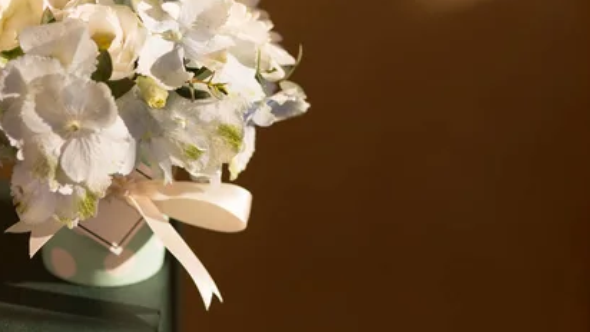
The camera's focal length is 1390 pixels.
the ribbon tail located at [178, 249] camera depth = 89 cm.
real distance the ribbon tail located at [178, 249] to the bouquet of white flowers located at [102, 67] = 14 cm.
the small paper tag located at [112, 225] depth value = 90 cm.
the small paper tag located at [112, 225] to the mint green round box located at [102, 259] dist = 3 cm.
3D distance between the surface at [165, 112] and the cream ribbon bow located at [161, 211] = 9 cm.
3D dist the surface at [138, 182] to the surface at [199, 88] = 9 cm.
the cream ribbon bow located at [161, 211] distance to camera = 90 cm.
distance camera to the bouquet of white flowers located at [102, 67] = 82 cm.
